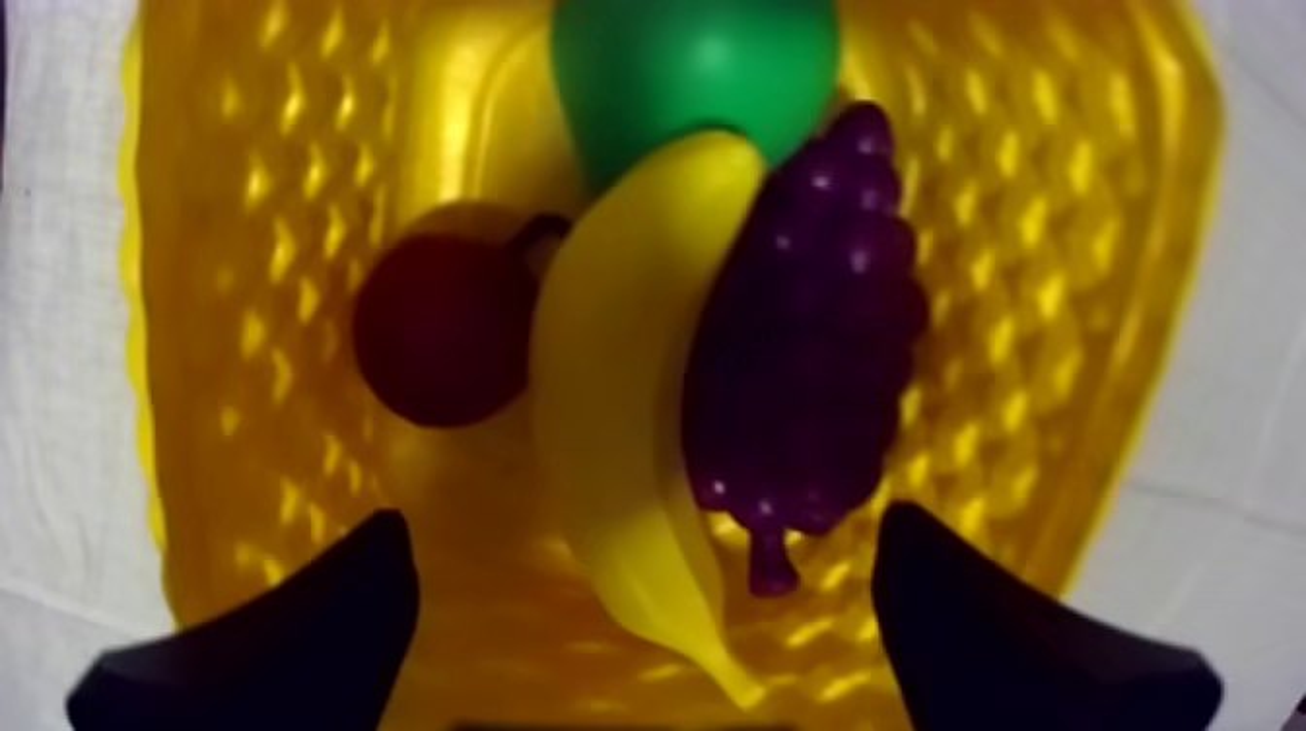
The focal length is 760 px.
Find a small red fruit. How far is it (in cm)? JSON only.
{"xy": [438, 331], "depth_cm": 15.9}
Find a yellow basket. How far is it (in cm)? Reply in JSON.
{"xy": [253, 234], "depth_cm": 11.7}
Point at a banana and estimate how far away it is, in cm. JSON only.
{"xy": [642, 428], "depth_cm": 16.0}
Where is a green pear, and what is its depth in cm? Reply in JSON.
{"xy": [690, 70], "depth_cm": 13.0}
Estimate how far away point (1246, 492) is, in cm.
28.2
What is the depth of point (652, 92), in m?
0.132
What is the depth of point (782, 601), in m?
0.209
